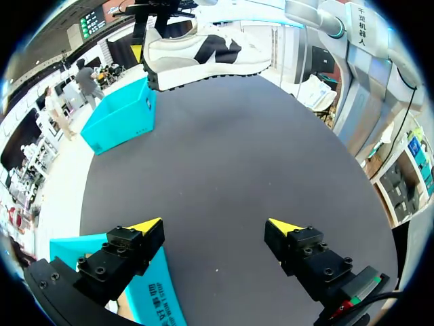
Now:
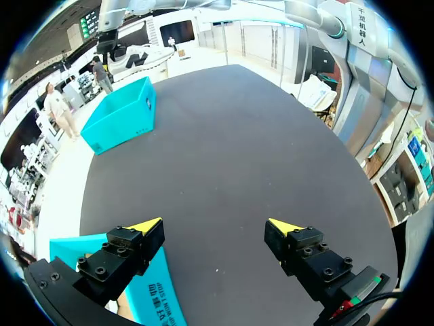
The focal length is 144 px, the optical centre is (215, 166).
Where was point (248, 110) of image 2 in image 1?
[248, 110]
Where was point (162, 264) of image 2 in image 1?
[162, 264]
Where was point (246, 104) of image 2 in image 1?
[246, 105]
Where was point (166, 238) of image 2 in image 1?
[166, 238]
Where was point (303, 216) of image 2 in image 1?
[303, 217]
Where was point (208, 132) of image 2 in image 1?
[208, 132]
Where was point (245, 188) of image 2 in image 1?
[245, 188]
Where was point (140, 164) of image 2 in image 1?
[140, 164]
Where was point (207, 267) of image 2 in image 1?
[207, 267]
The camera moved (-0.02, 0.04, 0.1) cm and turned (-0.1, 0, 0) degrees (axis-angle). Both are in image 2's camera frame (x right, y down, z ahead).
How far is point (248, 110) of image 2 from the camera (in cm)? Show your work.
In image 1: (248, 110)
Lens distortion: small
Corrected for the turn = (248, 110) rotated by (0.1, 0, 0) degrees = (248, 110)
Parallax in x = 248 - 248 = 0 px, too small to triangulate
Estimated depth ≈ 50.6 cm
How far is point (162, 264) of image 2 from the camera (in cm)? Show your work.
In image 1: (162, 264)
Lens distortion: too large to triangulate
Estimated depth ≈ 21.8 cm
